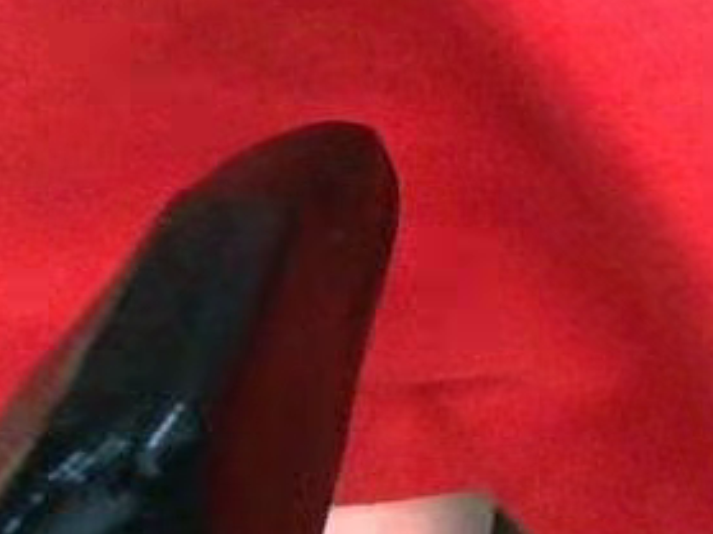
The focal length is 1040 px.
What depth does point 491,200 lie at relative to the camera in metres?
0.104

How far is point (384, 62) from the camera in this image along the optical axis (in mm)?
101

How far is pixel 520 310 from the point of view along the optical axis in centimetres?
11.0

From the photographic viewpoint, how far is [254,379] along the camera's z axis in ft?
0.221

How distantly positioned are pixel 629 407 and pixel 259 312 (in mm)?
52

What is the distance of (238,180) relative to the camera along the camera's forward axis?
0.083 m

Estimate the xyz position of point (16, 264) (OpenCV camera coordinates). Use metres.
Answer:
(-0.042, -0.001, 0.140)

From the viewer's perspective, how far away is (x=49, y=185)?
0.437 ft

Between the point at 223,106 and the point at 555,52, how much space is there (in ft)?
0.138

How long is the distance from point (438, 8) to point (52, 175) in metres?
0.060

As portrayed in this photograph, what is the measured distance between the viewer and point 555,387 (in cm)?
11.2

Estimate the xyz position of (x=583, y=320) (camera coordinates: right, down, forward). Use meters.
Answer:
(0.023, 0.006, 0.106)

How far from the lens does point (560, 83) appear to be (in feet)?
0.285

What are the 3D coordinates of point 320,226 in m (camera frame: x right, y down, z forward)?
(-0.003, -0.003, 0.079)

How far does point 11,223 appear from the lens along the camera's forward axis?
139mm

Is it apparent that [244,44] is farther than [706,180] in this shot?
Yes

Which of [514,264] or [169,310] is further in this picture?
[514,264]

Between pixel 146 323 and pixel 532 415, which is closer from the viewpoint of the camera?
pixel 146 323

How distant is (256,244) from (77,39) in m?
0.058

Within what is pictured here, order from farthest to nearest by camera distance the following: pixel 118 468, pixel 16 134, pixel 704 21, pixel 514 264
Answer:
pixel 16 134
pixel 514 264
pixel 704 21
pixel 118 468

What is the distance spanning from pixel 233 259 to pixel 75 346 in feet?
0.036

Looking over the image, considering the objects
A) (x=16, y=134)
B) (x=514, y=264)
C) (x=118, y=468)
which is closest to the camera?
(x=118, y=468)

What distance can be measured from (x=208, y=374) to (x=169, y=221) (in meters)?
0.019
